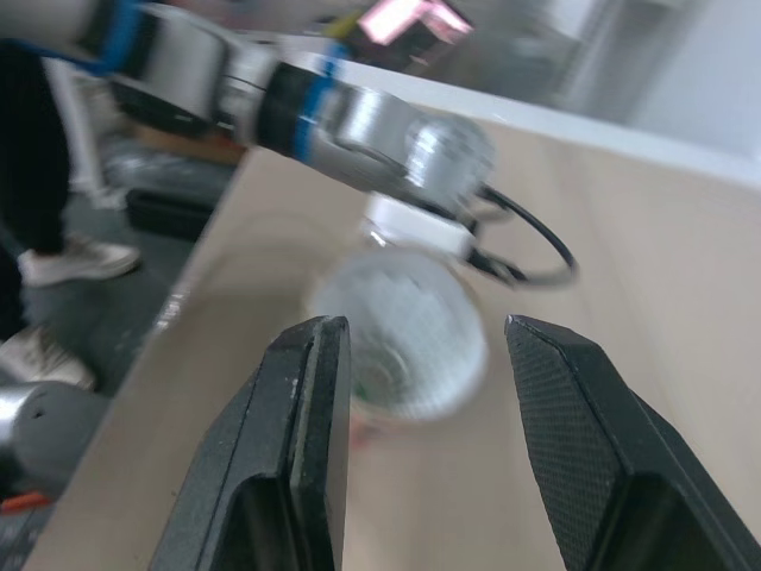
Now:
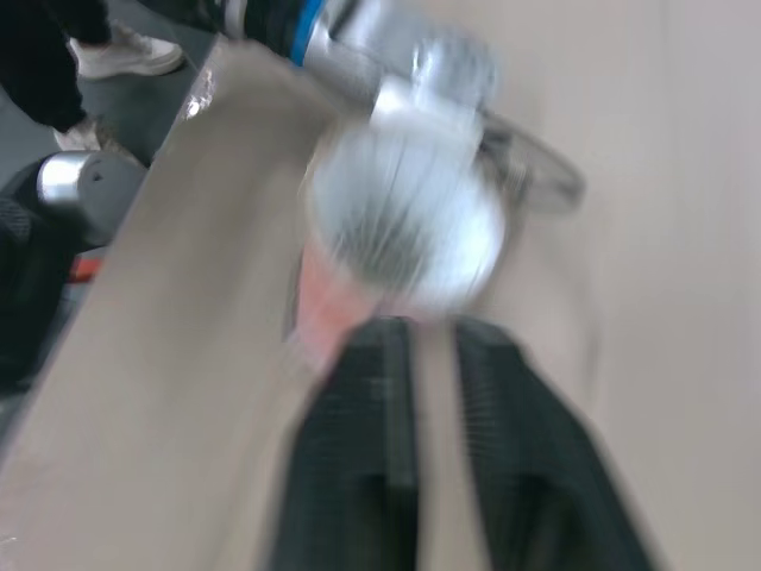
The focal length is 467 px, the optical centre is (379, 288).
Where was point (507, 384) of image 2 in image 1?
on the gripper
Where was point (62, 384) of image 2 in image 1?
out of view
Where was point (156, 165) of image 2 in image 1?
[114, 429]
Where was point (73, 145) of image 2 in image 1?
[6, 354]
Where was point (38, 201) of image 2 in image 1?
out of view
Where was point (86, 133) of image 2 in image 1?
[26, 340]
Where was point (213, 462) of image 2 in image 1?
out of view
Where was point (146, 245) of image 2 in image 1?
[97, 540]
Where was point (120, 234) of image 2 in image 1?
[63, 529]
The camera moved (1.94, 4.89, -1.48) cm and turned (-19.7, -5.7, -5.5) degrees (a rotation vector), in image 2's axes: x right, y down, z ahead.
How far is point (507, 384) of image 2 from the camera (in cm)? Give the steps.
Same point in image 1: it moves with the camera, so can't triangulate
Depth by eye ~ 7.2 cm
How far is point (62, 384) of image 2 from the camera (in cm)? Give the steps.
Same point in image 1: out of view, so can't triangulate
Depth by eye ~ 23.3 cm
